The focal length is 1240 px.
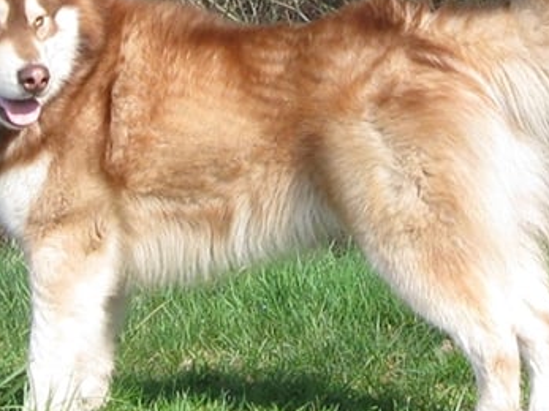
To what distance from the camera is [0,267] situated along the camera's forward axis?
22.8 feet

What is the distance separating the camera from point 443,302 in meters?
4.44

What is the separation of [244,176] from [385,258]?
637 mm

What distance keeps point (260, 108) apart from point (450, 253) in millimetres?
904

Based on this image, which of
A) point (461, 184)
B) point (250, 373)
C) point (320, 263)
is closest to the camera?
point (461, 184)

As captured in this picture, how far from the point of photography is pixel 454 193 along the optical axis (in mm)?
4415

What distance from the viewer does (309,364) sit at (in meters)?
5.46

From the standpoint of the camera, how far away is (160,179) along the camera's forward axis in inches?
189

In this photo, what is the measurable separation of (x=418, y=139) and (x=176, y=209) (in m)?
1.03

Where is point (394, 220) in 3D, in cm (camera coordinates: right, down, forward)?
(43, 5, 444)

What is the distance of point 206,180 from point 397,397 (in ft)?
3.85

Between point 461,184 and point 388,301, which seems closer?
point 461,184

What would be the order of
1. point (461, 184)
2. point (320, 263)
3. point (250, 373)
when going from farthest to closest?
1. point (320, 263)
2. point (250, 373)
3. point (461, 184)

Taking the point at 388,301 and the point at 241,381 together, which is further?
the point at 388,301

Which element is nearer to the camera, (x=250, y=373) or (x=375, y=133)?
(x=375, y=133)

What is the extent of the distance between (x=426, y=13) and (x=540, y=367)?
1384 mm

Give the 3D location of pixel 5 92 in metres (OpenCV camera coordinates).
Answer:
(-1.04, -0.44, 4.73)

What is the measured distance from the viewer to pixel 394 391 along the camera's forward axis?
5.13m

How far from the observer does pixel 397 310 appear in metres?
6.05

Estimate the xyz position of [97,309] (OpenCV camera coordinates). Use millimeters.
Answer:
(-701, 409, 4903)

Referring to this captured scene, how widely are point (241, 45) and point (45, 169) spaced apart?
0.92 meters

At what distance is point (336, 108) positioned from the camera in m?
4.54

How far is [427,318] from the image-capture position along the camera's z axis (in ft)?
14.7
